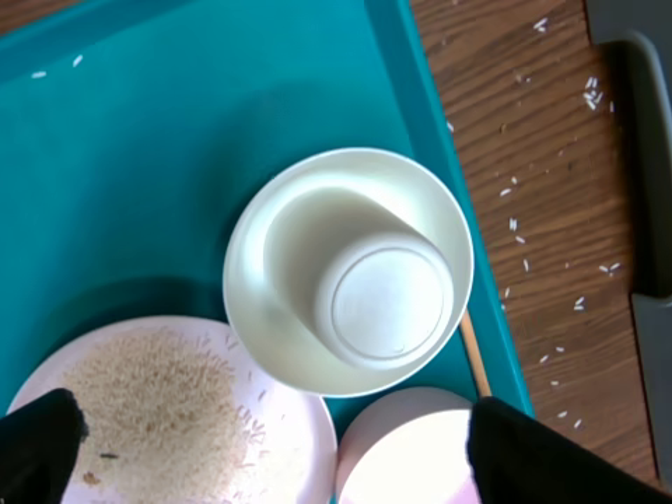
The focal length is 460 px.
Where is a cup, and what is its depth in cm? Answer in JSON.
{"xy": [356, 272], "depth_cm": 16.8}
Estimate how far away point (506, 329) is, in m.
0.264
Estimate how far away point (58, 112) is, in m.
0.223
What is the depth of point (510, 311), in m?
0.279
